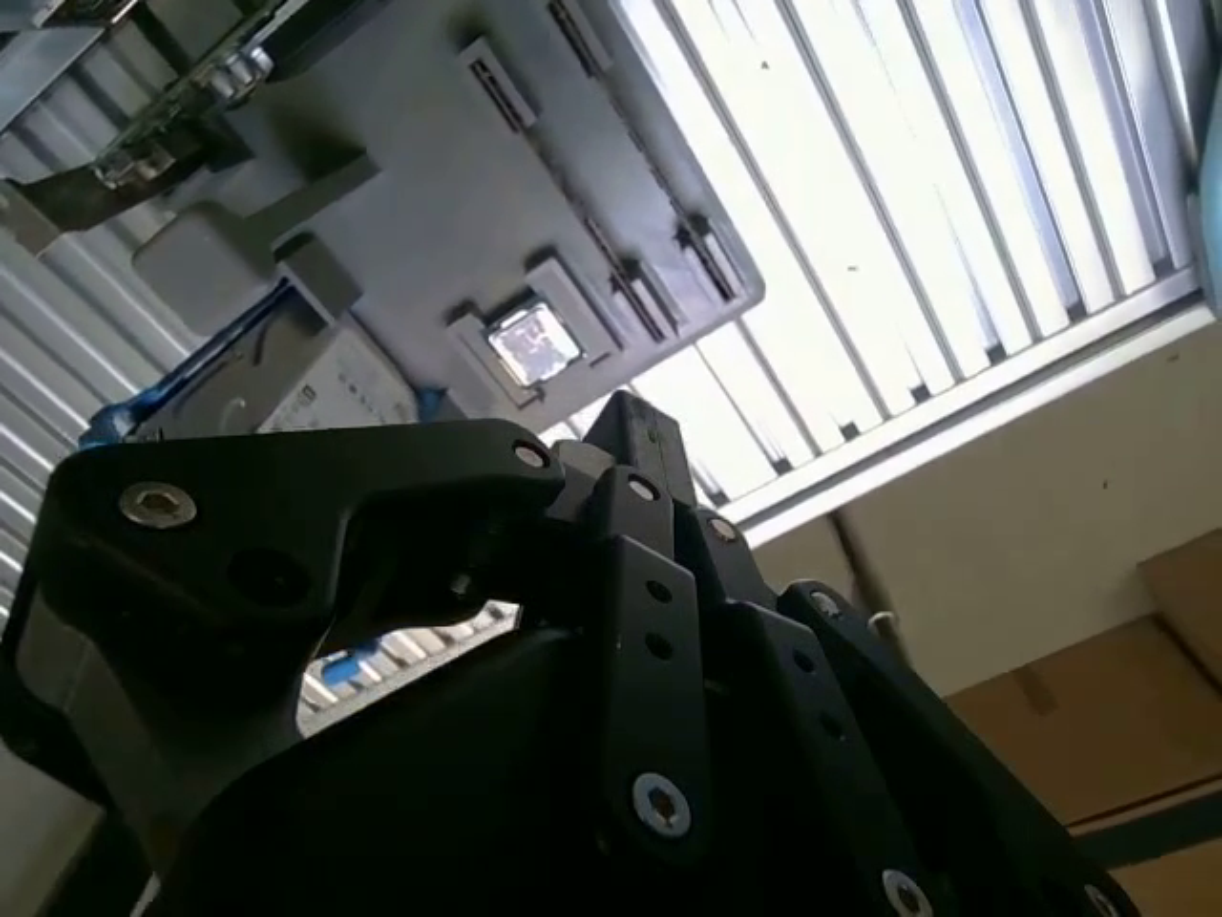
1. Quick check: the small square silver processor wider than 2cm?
yes
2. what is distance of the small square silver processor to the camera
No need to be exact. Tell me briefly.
The camera is 35cm from the small square silver processor.
